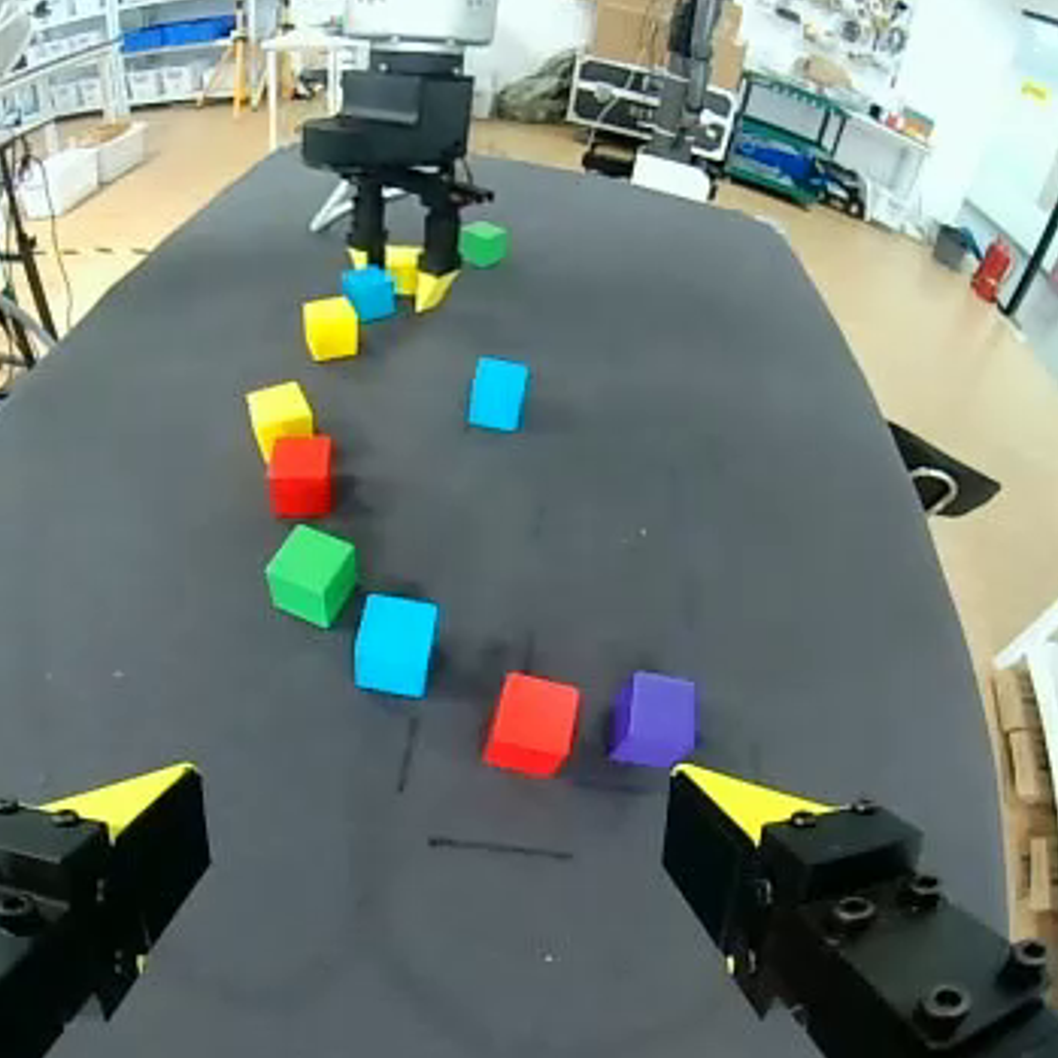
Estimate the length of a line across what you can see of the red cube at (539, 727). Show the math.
True size ≈ 3.1 cm
Edges: (493, 717), (573, 735)
Size in the image = √((573 - 493)² + (735 - 717)²) = 82 px
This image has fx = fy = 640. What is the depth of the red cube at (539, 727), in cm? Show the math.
Depth = focal length × true size / size in the image = 640 × 3.1 / 82 = 24.2 cm
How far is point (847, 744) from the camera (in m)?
0.266
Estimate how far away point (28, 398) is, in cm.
37.9
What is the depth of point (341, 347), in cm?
41.0
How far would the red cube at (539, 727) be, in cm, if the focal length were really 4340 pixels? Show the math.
Depth = focal length × true size / size in the image = 4340 × 3.1 / 82 = 164.1 cm
